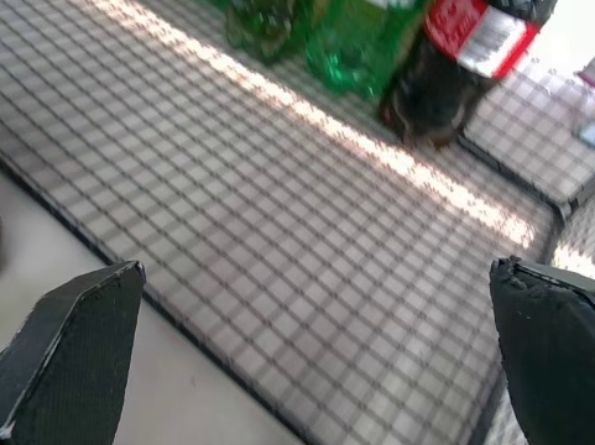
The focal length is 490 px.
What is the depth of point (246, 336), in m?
0.207
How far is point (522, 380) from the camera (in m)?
0.086
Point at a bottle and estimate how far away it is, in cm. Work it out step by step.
Pixel: (486, 17)
Opposite edges: (435, 1), (519, 58)
Size in the image = √((519 − 435)² + (58 − 1)²) = 102 px
True size ≈ 5.9 cm
Distance = focal length × true size / size in the image = 490 × 5.9 / 102 = 28.3 cm
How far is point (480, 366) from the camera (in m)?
0.237
